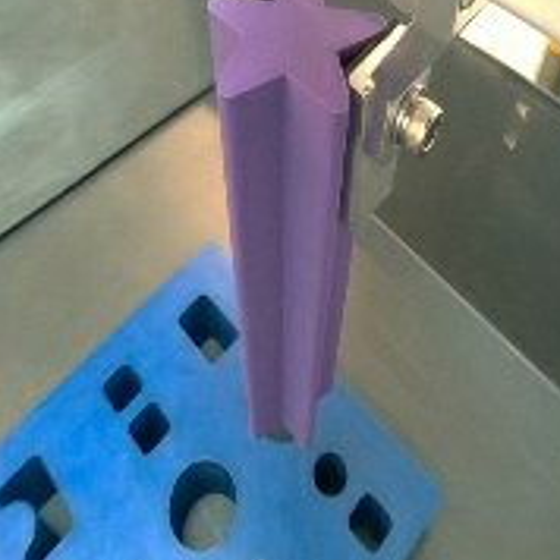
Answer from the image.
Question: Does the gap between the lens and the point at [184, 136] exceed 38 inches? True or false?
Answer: False.

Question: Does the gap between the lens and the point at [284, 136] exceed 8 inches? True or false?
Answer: False.

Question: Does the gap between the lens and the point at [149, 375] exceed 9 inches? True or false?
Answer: True.

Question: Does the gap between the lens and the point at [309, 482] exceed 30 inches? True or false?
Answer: False.

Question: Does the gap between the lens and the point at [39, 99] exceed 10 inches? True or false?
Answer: True.

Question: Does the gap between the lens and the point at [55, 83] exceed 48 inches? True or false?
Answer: False.

